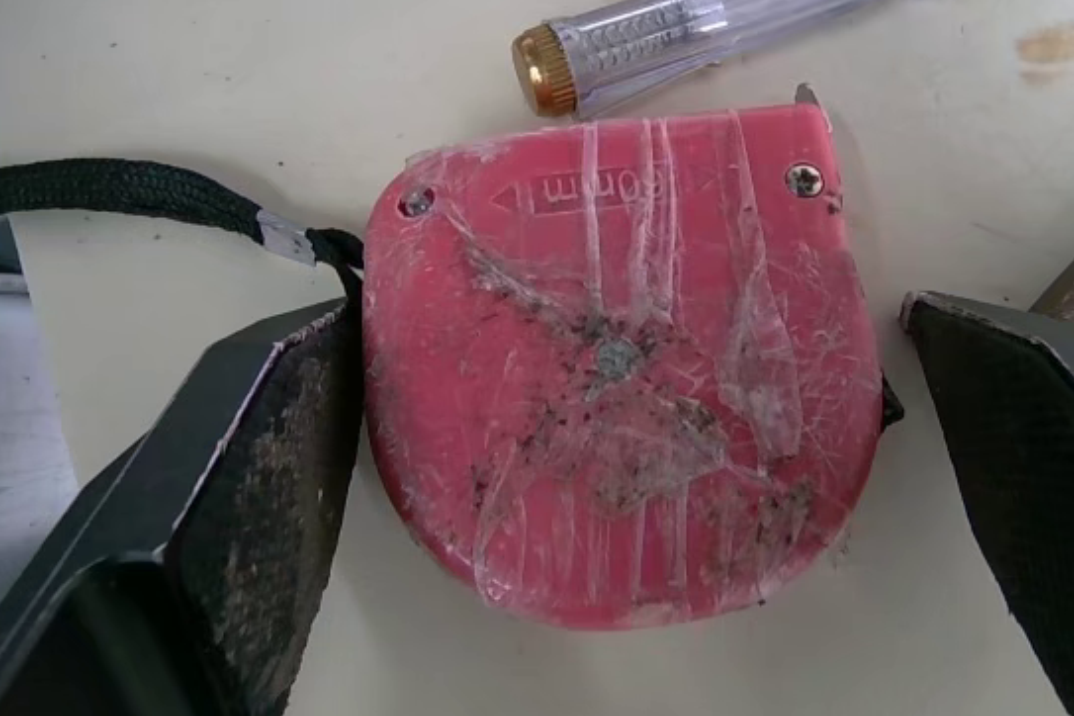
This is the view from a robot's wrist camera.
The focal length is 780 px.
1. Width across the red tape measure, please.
roughly 5.6 centimetres
